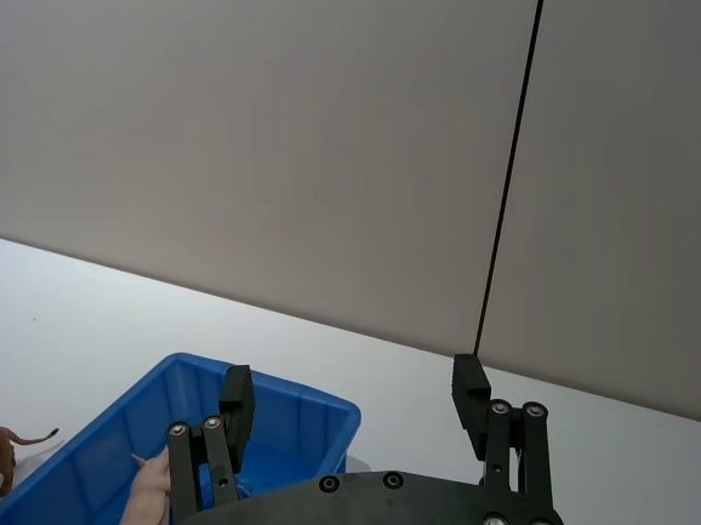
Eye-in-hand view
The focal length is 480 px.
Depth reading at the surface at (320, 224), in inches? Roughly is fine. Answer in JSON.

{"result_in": 21}

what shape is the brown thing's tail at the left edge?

thin and curved

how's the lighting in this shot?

it's a bit dim and uneven, with the right side looking darker than the left.

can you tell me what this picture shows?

a black two-fingered gripper is over a white surface near a blue plastic bin with a pale pink figure in it, with part of a brown figure at the left edge and a plain grey wall or panel behind.

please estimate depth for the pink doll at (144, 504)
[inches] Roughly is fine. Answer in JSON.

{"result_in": 13}

